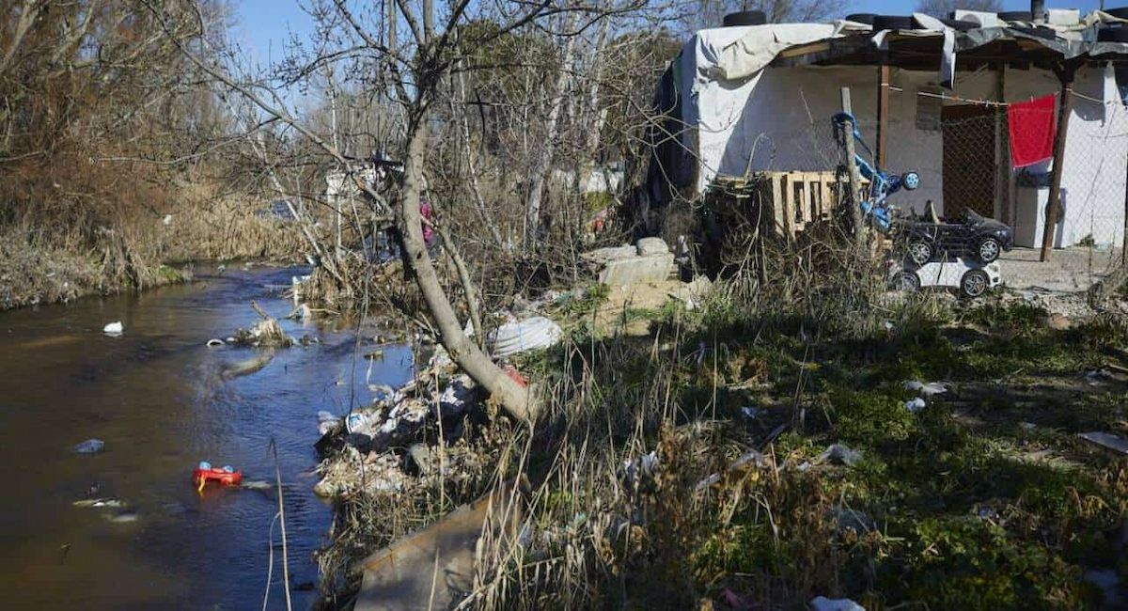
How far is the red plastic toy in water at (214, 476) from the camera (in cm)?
742.2
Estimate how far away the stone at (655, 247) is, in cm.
1149.2
